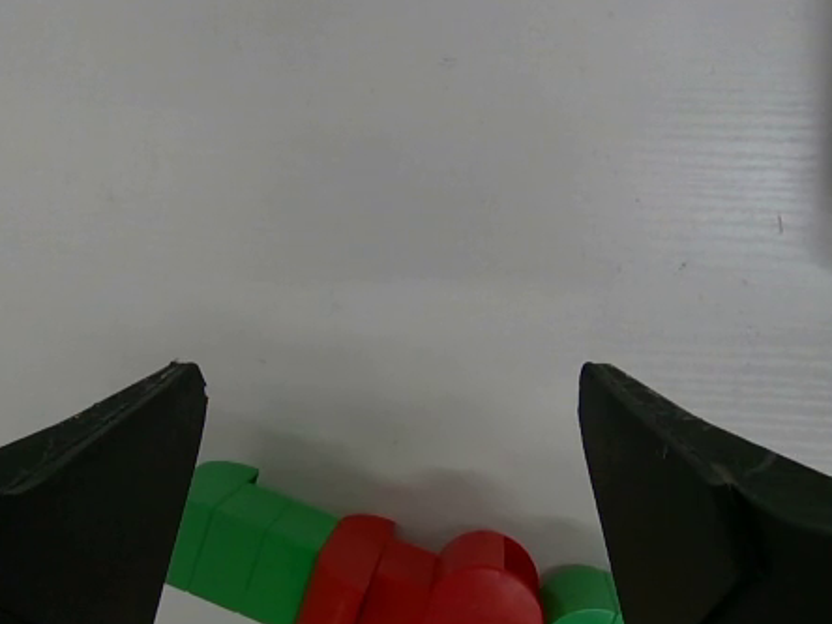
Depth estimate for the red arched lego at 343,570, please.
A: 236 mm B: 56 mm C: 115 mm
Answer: A
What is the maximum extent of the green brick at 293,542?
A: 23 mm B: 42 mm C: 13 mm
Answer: B
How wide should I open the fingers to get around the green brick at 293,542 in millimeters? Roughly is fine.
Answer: 19 mm
